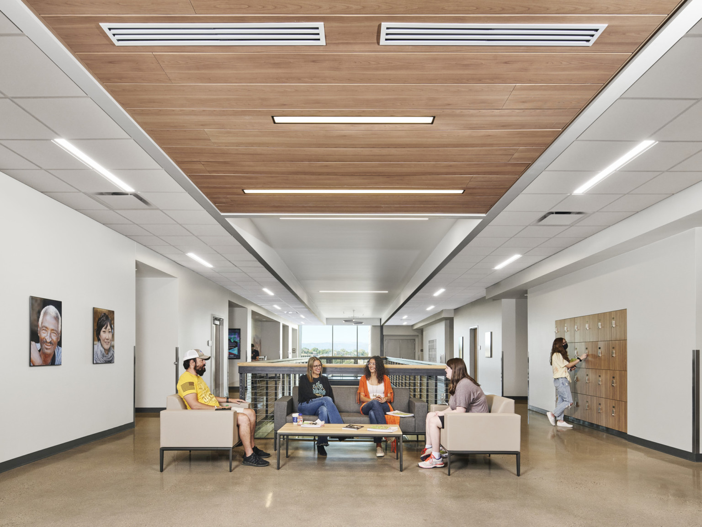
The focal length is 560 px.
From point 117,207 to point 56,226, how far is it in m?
0.70

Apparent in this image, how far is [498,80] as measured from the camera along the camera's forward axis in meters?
3.66

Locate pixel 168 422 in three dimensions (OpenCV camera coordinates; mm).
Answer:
(-1857, 1620, 5680)

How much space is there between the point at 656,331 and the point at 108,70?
7017 millimetres

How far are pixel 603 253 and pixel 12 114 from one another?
730 centimetres

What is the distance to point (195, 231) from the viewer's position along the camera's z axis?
7.94m

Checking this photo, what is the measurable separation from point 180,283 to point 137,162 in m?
6.25

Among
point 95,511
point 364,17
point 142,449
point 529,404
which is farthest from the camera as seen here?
point 529,404

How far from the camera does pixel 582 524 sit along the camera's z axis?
4.06m

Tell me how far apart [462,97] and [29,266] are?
193 inches

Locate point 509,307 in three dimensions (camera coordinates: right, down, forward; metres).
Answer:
(4.19, 1.16, 14.73)

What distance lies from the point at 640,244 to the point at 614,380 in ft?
7.57

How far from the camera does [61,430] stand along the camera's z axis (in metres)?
6.59

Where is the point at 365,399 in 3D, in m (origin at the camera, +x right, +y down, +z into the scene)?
(0.19, 1.75, 7.18)

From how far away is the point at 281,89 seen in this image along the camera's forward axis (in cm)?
380

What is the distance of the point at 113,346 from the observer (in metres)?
8.04

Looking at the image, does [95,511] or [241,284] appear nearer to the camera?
[95,511]

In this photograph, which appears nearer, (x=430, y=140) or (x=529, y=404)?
(x=430, y=140)

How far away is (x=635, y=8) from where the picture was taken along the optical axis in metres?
2.87

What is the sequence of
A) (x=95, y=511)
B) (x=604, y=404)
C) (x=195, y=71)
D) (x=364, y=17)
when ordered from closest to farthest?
(x=364, y=17) → (x=195, y=71) → (x=95, y=511) → (x=604, y=404)

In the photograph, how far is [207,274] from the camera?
12.3 m

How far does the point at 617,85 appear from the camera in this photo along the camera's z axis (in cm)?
363

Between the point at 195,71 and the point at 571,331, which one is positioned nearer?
the point at 195,71
